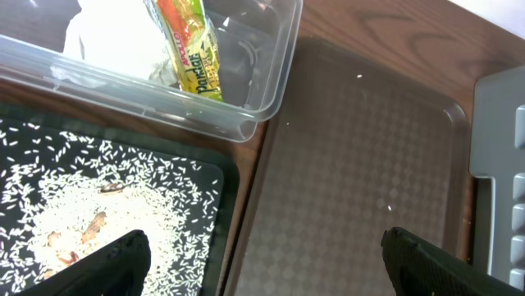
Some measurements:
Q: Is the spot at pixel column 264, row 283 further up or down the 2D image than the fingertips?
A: down
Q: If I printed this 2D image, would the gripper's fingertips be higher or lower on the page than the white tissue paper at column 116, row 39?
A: lower
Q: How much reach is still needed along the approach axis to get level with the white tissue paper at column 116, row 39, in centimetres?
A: 21.7 centimetres
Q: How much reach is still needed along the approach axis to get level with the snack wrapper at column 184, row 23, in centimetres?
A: 21.7 centimetres
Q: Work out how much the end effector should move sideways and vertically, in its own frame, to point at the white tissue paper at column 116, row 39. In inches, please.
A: left: 5.9 inches and up: 2.1 inches
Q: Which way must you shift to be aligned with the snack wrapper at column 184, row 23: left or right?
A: left
